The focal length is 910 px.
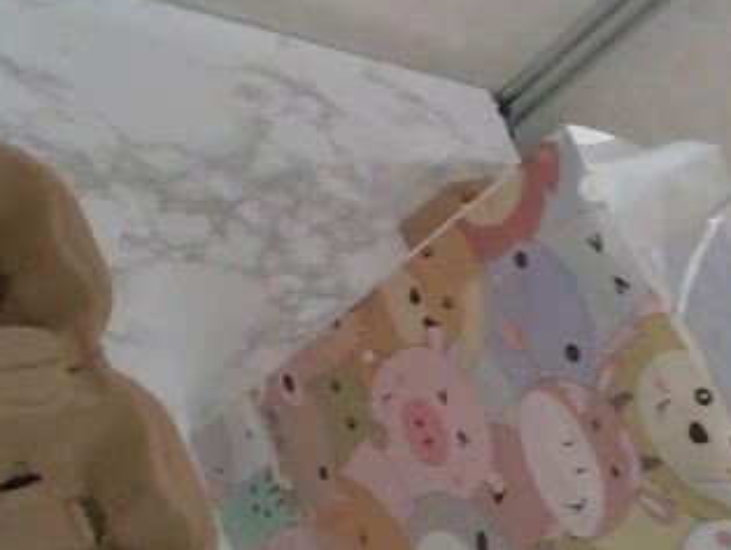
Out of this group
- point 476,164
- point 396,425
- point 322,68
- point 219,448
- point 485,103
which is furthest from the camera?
point 485,103

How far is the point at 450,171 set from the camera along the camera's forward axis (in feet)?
2.515

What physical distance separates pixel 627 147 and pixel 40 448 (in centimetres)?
25.0

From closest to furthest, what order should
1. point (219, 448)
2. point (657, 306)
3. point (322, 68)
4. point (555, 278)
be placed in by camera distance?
point (657, 306), point (555, 278), point (219, 448), point (322, 68)

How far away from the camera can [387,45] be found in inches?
31.69

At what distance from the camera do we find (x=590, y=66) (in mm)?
887

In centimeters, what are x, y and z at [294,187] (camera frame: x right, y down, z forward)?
(-4.8, -5.9, 62.6)

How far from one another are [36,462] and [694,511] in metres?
0.249

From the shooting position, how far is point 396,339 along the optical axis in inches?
13.96

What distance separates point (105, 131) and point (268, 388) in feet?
0.701

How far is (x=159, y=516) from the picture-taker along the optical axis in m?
0.358

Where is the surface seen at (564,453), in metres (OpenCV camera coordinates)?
(0.067, 0.060, 0.301)

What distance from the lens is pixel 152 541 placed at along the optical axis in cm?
35.9

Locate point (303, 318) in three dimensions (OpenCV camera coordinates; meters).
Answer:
(-0.038, 0.027, 0.565)

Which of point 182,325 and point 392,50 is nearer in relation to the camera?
point 182,325

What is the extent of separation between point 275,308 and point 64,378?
0.214 m

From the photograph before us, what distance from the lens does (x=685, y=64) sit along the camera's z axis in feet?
2.692

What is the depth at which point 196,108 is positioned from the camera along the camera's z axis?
0.606 m

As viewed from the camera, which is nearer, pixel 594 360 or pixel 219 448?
pixel 594 360

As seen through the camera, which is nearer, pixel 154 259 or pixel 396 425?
pixel 396 425

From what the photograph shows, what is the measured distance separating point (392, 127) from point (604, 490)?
494 millimetres

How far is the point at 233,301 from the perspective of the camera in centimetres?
53.7

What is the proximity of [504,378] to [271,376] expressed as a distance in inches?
5.38
